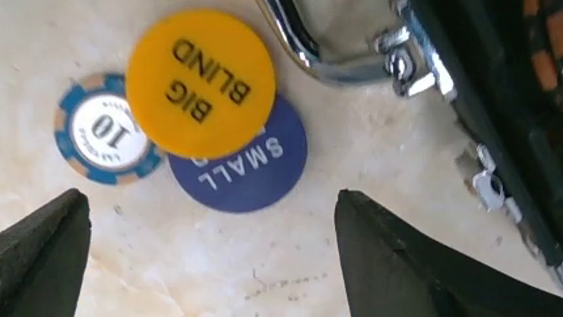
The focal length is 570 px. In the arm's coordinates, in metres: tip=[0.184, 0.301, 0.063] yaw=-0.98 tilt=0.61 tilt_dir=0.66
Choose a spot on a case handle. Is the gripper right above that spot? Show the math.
Case handle: at (402, 58)
Where the gripper would land: (223, 151)
Offset right in the image: about 0.050 m
Offset up in the image: about 0.035 m
Image right, in the arm's axes = (cos(yaw), sin(yaw)) = (cos(-0.98), sin(-0.98)) = (0.557, -0.830)
Image up, in the arm's axes = (-sin(yaw), cos(yaw)) = (0.830, 0.557)
Move = offset right * image right + offset up * image up = 0.050 * (0.557, -0.830) + 0.035 * (0.830, 0.557) = (0.057, -0.022) m
New position = tip + move = (0.184, 0.301) + (0.057, -0.022) = (0.241, 0.279) m
Length of the move = sqrt(0.057^2 + (-0.022)^2) = 0.061 m
Lined up (within 0.02 m)? 0.061 >= 0.02, so no
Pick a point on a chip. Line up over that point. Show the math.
Chip: at (105, 147)
Where the gripper would land: (223, 151)
Offset right in the image: about -0.041 m
Offset up in the image: about -0.002 m
Image right, in the arm's axes = (cos(yaw), sin(yaw)) = (cos(-0.98), sin(-0.98)) = (0.557, -0.830)
Image up, in the arm's axes = (-sin(yaw), cos(yaw)) = (0.830, 0.557)
Move = offset right * image right + offset up * image up = -0.041 * (0.557, -0.830) + (-0.002) * (0.830, 0.557) = (-0.024, 0.033) m
New position = tip + move = (0.184, 0.301) + (-0.024, 0.033) = (0.160, 0.334) m
Length of the move = sqrt((-0.024)^2 + 0.033^2) = 0.041 m
Lined up before the move (within 0.02 m)? 0.041 >= 0.02, so no
